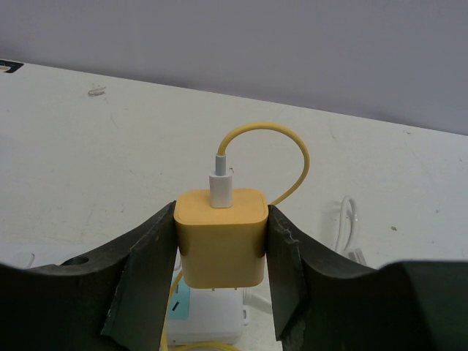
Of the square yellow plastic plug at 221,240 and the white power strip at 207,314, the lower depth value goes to the square yellow plastic plug.
